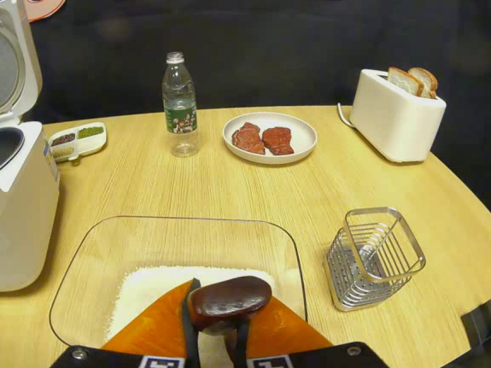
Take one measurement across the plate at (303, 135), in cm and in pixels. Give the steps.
Physical size: about 20.2 cm
Opposite edges: (223, 138), (316, 138)
Size in pixels = 316 - 223 = 93 px
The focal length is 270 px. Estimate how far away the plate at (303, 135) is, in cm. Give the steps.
Depth = focal length * physical size / size in pixels = 270 * 20.2 / 93 = 58.6 cm
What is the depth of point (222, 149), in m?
0.567
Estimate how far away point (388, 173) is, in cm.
45.3
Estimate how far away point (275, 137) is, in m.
0.573
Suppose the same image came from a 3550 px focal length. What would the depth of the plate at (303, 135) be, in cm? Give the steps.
Depth = focal length * physical size / size in pixels = 3550 * 20.2 / 93 = 771.1 cm
